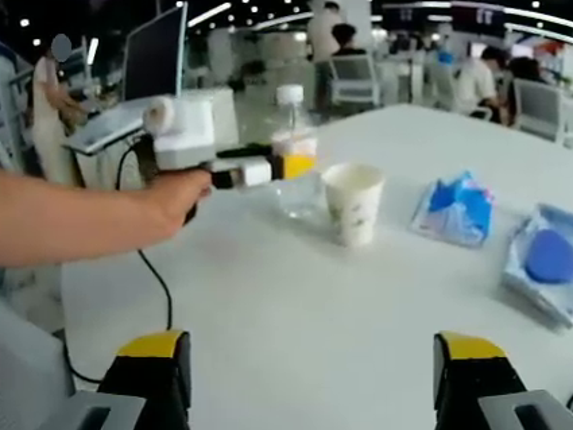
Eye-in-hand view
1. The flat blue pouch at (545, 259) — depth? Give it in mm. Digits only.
235
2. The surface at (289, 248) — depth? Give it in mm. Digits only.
343
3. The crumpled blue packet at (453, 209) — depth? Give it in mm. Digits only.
298
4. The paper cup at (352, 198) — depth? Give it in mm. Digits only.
294
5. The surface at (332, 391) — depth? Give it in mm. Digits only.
187
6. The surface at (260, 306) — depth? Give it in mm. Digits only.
272
